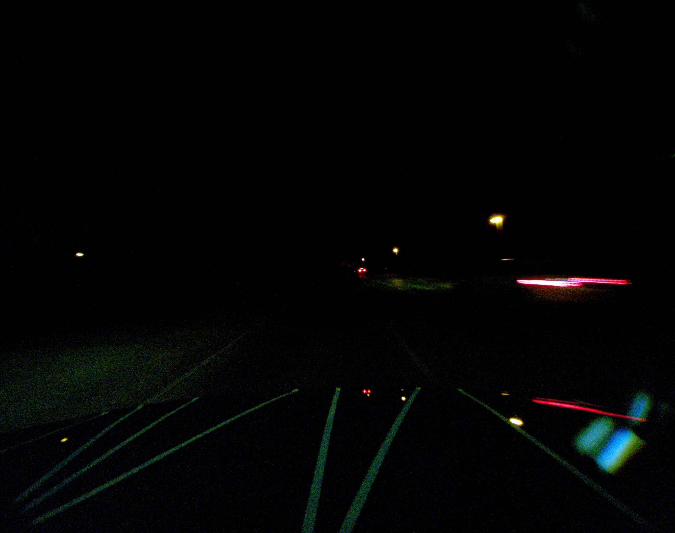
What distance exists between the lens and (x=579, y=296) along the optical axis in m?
5.00

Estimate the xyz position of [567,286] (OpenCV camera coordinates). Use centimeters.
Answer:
(506, 37, 525)

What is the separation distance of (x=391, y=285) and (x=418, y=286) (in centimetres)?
324

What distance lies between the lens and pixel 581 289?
494cm

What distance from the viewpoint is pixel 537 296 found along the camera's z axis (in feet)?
19.3

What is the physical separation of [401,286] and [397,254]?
2318 cm

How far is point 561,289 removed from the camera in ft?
17.4

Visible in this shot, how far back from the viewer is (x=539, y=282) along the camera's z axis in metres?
5.92

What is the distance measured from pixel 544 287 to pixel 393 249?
44707 mm

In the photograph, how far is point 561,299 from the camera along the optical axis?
5228 millimetres

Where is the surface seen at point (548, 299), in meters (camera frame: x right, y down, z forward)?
(4.94, 0.70, 5.58)

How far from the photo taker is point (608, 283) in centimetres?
479

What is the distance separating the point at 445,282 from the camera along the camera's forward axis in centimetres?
1948

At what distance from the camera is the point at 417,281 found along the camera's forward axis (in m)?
23.4

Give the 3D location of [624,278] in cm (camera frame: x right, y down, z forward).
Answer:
(586, 20, 485)
